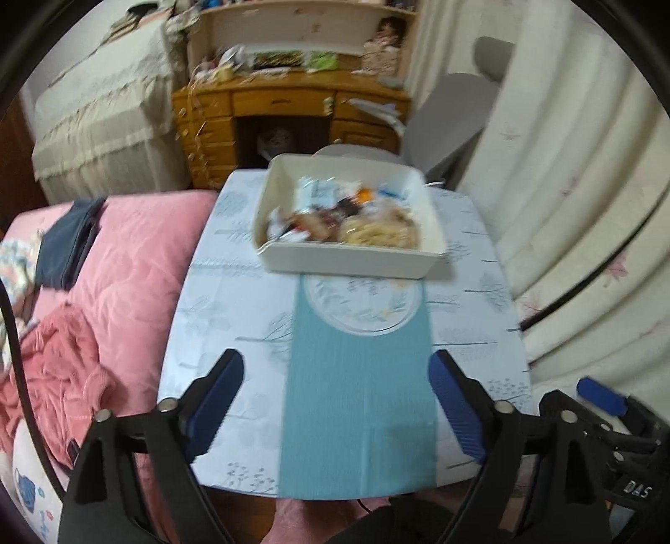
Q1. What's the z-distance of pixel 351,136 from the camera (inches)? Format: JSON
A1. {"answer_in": 44.1}

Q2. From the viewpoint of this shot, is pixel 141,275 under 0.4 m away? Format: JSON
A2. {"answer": false}

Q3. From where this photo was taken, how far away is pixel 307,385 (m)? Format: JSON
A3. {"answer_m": 0.349}

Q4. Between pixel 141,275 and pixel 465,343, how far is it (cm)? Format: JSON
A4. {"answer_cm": 77.4}

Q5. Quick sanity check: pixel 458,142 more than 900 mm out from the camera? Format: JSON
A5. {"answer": false}

